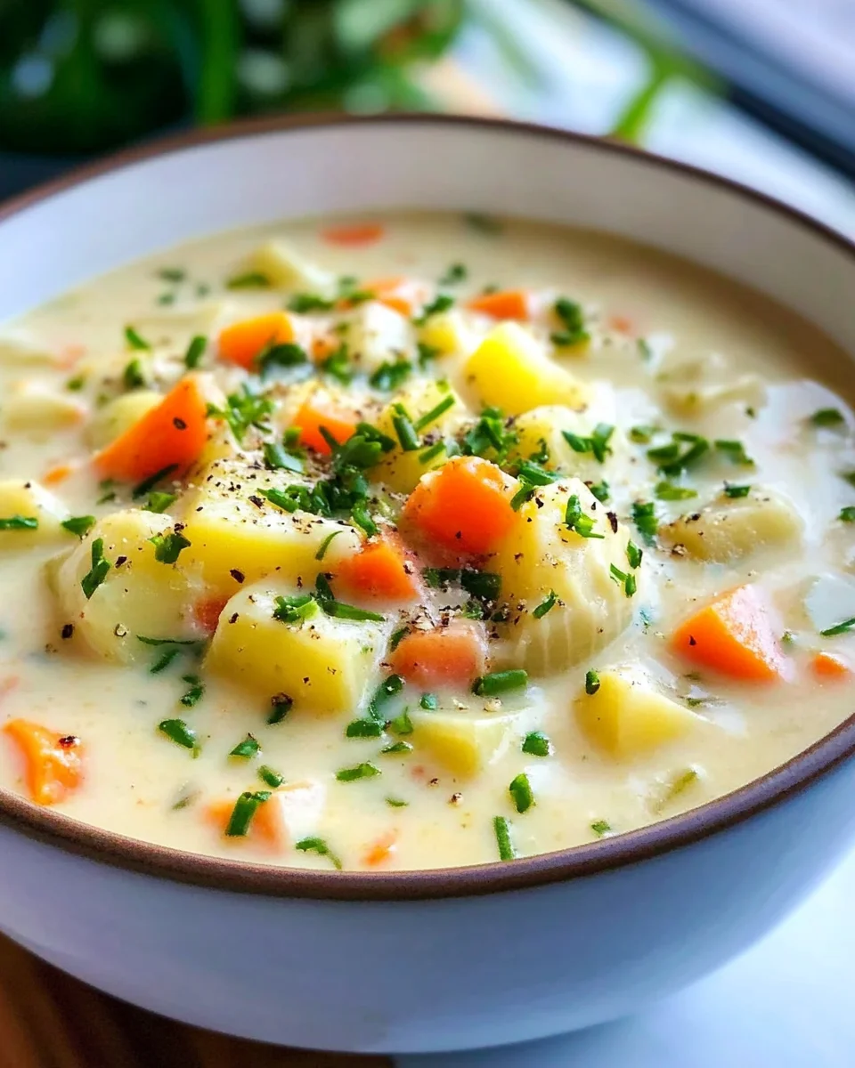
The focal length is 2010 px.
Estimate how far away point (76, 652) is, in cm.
31.0
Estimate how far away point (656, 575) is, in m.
0.319
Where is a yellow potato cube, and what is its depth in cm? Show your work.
Position in the image: (256, 529)
Endpoints: (183, 505), (354, 552)
Size in pixels = √((354 − 183)² + (552 − 505)²) = 177 px
True size ≈ 2.7 cm
Distance from the camera = focal length × true size / size in pixels = 2010 × 2.7 / 177 = 30.7 cm
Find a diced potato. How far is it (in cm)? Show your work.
Position in the image: (565, 577)
Endpoints: (549, 673), (575, 479)
Size in pixels = √((575 − 549)² + (673 − 479)²) = 196 px
True size ≈ 3.0 cm
Distance from the camera = focal length × true size / size in pixels = 2010 × 3.0 / 196 = 30.8 cm
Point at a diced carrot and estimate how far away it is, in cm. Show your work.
Position in the image: (734, 636)
Endpoints: (679, 626), (780, 647)
Size in pixels = √((780 − 679)² + (647 − 626)²) = 103 px
True size ≈ 1.6 cm
Distance from the camera = focal length × true size / size in pixels = 2010 × 1.6 / 103 = 31.2 cm
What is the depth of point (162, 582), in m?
0.308
